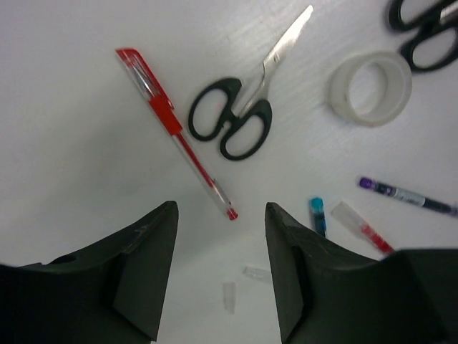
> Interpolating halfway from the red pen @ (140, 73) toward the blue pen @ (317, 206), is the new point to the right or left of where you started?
right
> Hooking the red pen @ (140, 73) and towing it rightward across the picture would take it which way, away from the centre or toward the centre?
toward the centre
